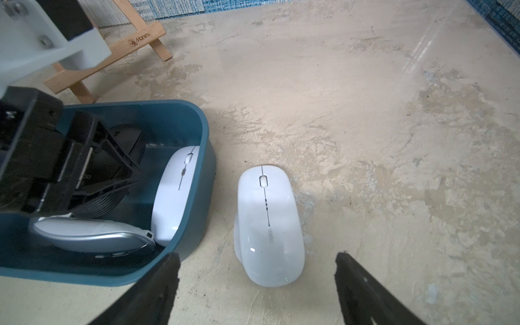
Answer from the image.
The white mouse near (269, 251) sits 16 cm from the camera.
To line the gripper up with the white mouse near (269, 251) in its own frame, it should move 1 cm right and 5 cm down.
